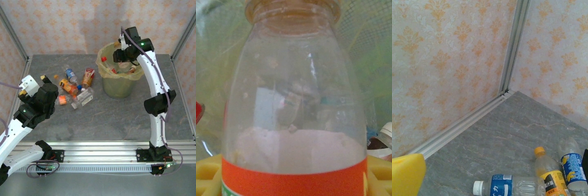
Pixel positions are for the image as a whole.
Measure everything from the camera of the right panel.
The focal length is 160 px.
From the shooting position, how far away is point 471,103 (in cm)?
64.1

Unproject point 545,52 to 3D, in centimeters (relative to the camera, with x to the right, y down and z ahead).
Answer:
(20.7, -17.0, 58.2)

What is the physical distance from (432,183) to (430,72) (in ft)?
0.881

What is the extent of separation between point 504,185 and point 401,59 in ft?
1.130

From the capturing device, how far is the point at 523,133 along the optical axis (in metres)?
0.546

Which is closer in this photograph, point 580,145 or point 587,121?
point 580,145

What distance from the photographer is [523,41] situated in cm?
62.0

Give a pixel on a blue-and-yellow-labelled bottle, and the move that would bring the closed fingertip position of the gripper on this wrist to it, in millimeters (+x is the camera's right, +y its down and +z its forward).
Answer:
(573,163), offset (215, 141, 319)

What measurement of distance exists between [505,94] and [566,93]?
0.264m

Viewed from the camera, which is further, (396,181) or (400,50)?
(400,50)

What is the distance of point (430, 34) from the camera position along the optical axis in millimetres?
359

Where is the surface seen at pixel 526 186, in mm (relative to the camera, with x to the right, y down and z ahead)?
(80, 192, 342)

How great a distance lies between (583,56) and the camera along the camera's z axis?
1.655ft

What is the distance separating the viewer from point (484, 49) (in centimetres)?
53.3

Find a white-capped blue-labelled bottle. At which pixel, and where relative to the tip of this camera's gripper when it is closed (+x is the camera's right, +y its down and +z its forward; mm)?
[507, 186], offset (30, 156, 251)

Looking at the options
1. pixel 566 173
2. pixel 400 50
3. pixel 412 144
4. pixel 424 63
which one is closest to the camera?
pixel 400 50

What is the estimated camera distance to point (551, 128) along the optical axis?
578 millimetres

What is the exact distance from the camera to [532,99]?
0.701 metres

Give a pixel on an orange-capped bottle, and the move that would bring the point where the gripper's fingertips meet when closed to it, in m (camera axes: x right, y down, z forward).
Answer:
[548,172], offset (0.136, 0.148, 0.292)

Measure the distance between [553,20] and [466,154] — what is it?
1.666 feet
